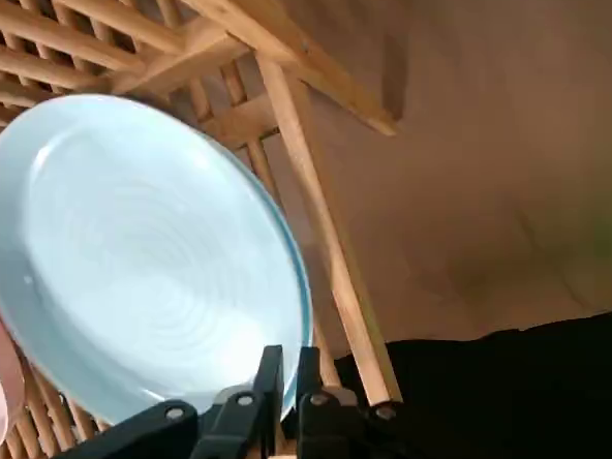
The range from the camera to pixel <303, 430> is 0.09m.
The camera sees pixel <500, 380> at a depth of 0.58m.
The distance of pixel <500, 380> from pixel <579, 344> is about 0.12m.
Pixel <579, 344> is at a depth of 0.55m.
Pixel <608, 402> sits 0.49m from the camera.
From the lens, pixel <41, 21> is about 0.13m away.
